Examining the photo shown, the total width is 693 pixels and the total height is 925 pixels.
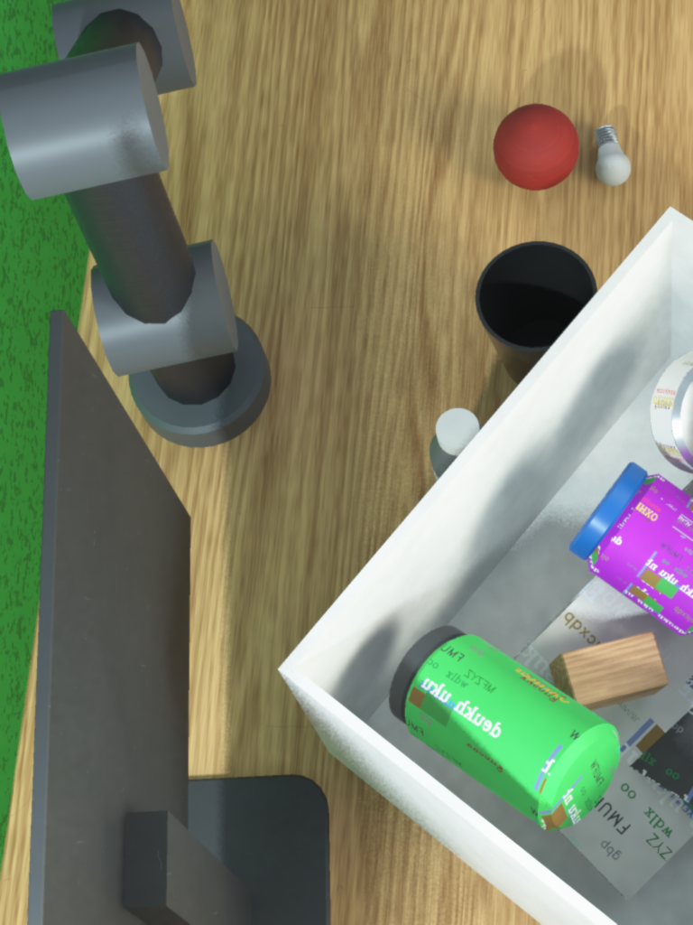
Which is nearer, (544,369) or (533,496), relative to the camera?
(544,369)

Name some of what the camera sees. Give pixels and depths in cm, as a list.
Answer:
- block (611,671): 136.2 cm
- ball (536,146): 158.7 cm

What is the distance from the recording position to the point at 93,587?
3.884 feet

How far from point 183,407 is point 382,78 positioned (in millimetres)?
334

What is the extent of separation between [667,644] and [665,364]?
0.839 ft

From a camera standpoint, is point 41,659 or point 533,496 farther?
point 533,496

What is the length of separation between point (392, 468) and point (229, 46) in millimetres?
405

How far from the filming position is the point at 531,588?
152.2 cm

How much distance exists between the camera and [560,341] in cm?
135.3

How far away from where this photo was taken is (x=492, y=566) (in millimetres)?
1524

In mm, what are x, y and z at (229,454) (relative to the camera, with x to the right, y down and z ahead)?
(-89, -6, 1598)

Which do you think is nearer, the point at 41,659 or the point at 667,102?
the point at 41,659

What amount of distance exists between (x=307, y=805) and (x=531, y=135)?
0.530 m

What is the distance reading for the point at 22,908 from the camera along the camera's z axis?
1.491 meters

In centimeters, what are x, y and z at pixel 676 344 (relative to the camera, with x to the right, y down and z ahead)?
(24.4, -8.7, 154.7)

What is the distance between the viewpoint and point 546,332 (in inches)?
62.74

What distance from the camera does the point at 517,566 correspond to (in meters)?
1.530

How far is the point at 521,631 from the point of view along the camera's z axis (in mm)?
1511
